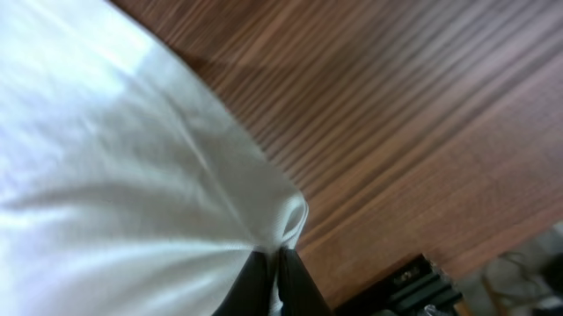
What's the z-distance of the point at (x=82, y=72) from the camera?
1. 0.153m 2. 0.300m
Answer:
1. 0.153m
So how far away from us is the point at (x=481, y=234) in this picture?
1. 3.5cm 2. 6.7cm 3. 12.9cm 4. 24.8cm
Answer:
4. 24.8cm
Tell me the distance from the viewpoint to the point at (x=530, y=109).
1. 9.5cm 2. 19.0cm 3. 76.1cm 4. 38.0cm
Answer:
2. 19.0cm
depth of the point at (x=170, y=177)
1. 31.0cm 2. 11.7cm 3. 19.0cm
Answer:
3. 19.0cm
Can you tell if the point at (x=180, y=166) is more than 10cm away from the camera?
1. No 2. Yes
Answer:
2. Yes
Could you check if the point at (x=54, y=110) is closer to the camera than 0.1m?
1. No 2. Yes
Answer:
1. No
